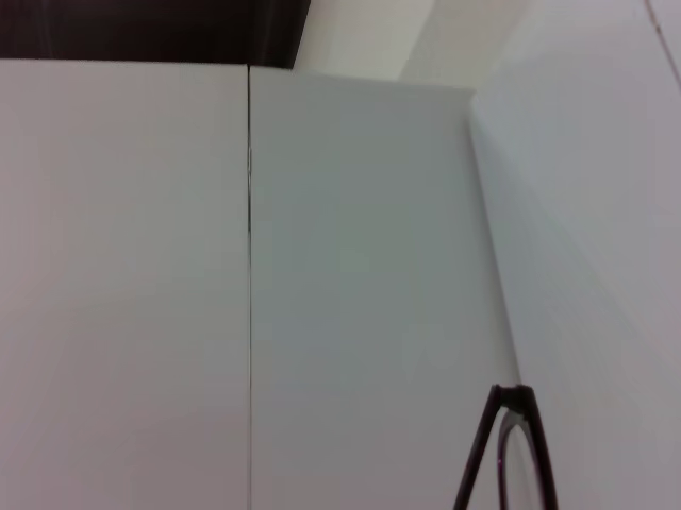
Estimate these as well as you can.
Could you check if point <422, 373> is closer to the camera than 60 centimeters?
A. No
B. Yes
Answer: A
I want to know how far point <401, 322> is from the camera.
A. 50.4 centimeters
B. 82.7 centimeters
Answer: B
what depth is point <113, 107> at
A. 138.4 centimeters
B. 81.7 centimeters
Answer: B
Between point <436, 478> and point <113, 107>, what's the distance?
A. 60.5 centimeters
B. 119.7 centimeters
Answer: A
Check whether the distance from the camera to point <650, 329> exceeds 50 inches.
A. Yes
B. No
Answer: B
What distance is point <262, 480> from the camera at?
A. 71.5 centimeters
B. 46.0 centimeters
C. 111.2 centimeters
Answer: A
